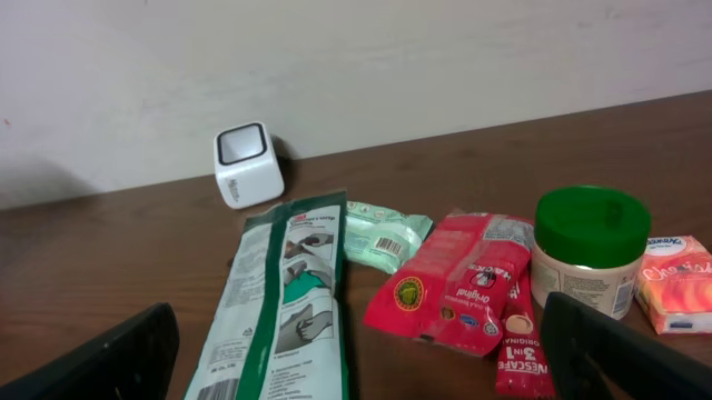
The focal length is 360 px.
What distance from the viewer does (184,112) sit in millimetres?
609

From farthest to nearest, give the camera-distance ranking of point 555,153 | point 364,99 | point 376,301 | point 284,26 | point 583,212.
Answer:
point 364,99 → point 284,26 → point 555,153 → point 376,301 → point 583,212

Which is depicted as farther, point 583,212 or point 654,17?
point 654,17

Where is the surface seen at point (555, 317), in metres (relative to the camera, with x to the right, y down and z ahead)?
(0.050, 0.029, 0.088)

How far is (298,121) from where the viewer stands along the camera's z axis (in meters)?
0.604

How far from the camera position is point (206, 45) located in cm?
54.7

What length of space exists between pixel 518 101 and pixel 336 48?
0.968ft

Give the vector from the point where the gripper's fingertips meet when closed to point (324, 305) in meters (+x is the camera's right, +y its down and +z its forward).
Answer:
(-0.023, 0.051, 0.195)

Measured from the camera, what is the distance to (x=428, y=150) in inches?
22.07

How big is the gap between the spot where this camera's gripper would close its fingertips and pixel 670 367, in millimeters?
64

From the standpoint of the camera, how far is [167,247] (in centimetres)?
48.0

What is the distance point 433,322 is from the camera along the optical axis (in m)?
0.264

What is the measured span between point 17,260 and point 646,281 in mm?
772

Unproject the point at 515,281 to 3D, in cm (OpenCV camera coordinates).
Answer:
(12.0, 6.1, 26.5)

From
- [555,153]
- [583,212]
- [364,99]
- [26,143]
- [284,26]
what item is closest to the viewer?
[583,212]

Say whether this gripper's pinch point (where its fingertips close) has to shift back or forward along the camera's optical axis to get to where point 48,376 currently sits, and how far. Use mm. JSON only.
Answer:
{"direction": "back", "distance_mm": 32}

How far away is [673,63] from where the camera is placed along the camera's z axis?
521 mm

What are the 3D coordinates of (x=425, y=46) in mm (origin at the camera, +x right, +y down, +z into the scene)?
(107, -225, 529)

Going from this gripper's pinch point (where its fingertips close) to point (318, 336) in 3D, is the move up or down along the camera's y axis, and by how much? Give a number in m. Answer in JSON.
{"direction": "down", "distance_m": 0.069}

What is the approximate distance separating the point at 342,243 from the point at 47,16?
0.578 metres

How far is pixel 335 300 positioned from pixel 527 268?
0.505ft

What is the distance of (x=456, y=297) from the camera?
26.3 centimetres

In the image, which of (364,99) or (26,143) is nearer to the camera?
(364,99)

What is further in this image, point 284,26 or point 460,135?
point 460,135

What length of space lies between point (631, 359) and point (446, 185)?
40.8cm

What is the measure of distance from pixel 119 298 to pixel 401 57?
48.7 cm

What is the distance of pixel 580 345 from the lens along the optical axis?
0.079 m
